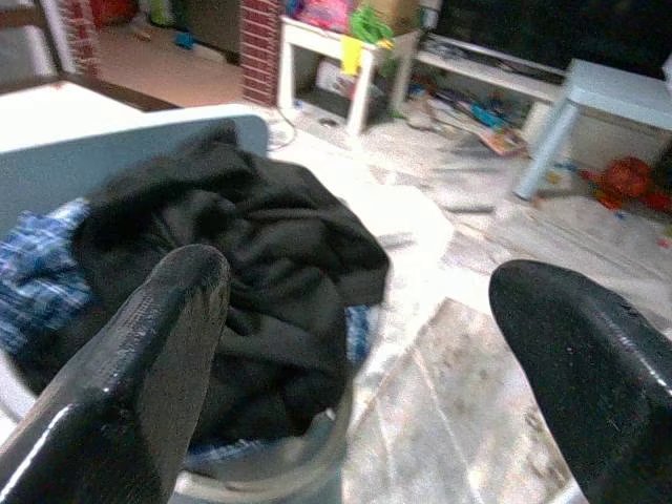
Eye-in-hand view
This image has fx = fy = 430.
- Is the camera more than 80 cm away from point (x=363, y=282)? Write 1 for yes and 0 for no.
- 0
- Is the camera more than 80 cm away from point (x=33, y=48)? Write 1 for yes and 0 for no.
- 1
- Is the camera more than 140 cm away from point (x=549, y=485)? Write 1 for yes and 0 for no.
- 0
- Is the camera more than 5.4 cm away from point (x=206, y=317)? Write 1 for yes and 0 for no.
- 1
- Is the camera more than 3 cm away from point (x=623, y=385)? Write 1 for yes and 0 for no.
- 1
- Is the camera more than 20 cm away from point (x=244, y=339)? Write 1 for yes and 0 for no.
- 1
